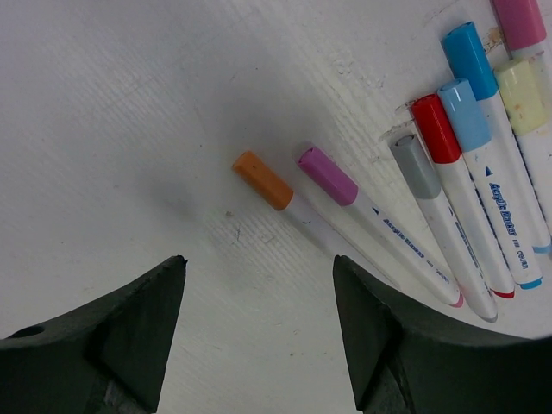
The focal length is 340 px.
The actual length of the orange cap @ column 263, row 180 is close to 3 cm.
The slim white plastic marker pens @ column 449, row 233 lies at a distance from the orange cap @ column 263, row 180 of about 10 cm.
